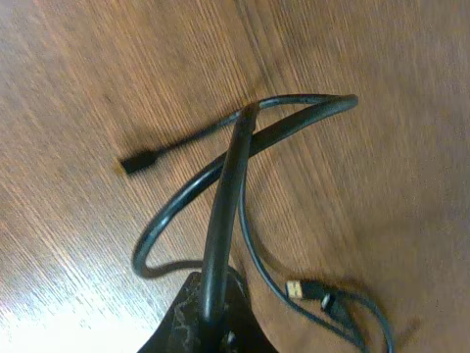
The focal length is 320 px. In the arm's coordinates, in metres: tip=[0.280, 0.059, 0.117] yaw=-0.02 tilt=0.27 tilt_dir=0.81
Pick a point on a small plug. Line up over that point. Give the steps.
Small plug: pixel (141, 161)
Where the gripper would land: (181, 177)
Gap right in the picture ~ -0.026 m
Gap up in the picture ~ 0.012 m
Picture right, in the arm's axes = (cos(yaw), sin(yaw)) = (cos(-0.02), sin(-0.02)) = (1.000, -0.020)
Picture up, in the arm's axes = (-sin(yaw), cos(yaw)) = (0.020, 1.000)
Move = gap right * picture right + gap up * picture up = -0.026 * (1.000, -0.020) + 0.012 * (0.020, 1.000) = (-0.026, 0.013) m
Target = tip + move = (0.280, 0.059) + (-0.026, 0.013) = (0.254, 0.072) m
Length of the move = sqrt((-0.026)**2 + 0.013**2) = 0.029 m
Already lined up (within 0.02 m)? 0.029 >= 0.02, so no
